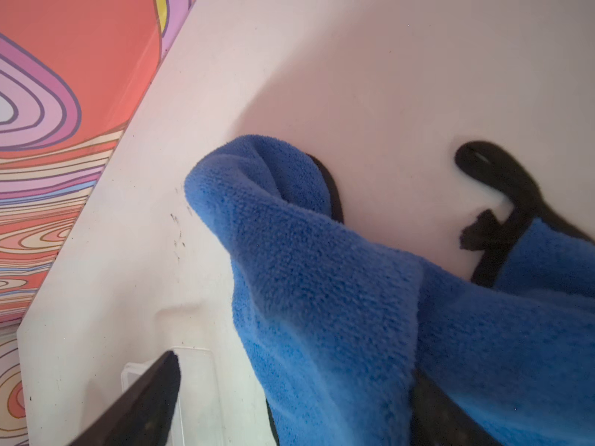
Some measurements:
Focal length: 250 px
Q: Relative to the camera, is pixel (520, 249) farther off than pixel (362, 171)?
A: No
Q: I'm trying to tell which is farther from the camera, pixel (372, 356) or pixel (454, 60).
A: Pixel (454, 60)
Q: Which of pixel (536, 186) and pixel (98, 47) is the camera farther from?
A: Pixel (98, 47)
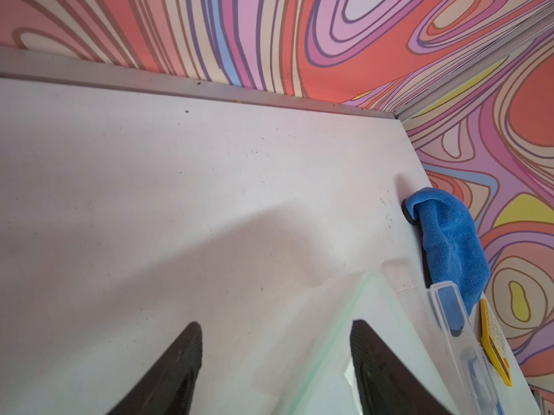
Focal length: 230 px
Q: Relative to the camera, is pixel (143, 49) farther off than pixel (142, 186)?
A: Yes
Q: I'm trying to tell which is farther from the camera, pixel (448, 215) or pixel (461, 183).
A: Pixel (461, 183)
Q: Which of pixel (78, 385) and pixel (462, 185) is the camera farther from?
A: Pixel (462, 185)
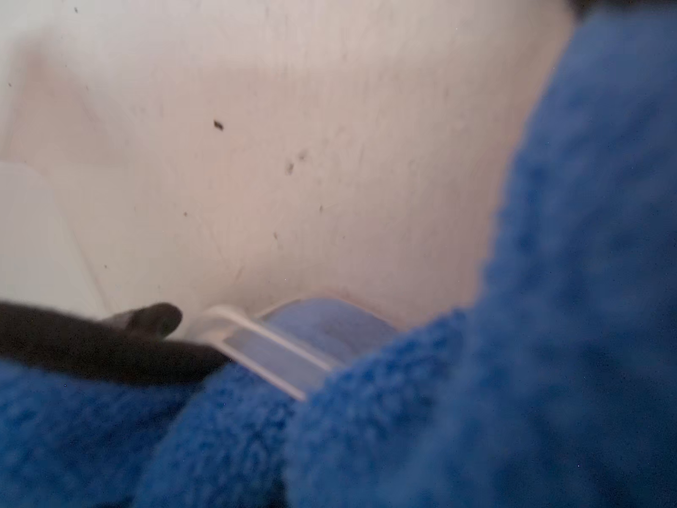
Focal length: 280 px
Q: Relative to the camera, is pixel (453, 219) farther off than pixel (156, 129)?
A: No
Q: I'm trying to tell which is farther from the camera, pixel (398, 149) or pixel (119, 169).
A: Pixel (119, 169)
